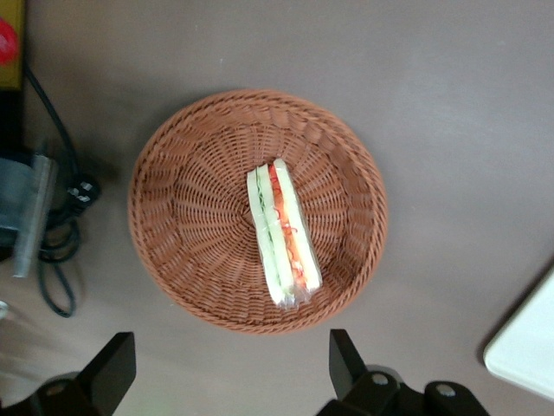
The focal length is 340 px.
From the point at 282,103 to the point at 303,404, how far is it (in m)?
0.45

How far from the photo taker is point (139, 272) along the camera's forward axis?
18.25 inches

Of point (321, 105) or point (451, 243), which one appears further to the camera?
point (451, 243)

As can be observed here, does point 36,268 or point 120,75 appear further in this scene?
point 36,268

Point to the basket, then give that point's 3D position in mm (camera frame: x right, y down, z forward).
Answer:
(182, 243), at (-125, 41, 430)

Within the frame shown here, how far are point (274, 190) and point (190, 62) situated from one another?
17.1 centimetres

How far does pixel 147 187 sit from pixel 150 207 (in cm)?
2.6

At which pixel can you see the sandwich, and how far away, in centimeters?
(281,235), 32.8 centimeters

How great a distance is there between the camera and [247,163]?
0.39m

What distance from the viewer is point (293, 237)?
0.33m

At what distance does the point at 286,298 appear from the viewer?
1.030ft

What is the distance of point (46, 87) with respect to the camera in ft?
1.27

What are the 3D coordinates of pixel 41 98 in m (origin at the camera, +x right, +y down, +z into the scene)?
(-0.277, -0.132, 0.389)

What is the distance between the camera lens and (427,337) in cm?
47.2

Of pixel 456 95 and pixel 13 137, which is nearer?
pixel 456 95

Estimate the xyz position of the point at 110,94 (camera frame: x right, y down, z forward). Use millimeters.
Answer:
(-196, -136, 387)

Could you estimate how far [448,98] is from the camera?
1.205 feet

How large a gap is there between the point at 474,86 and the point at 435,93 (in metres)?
0.04

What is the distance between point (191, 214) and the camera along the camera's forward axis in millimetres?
414
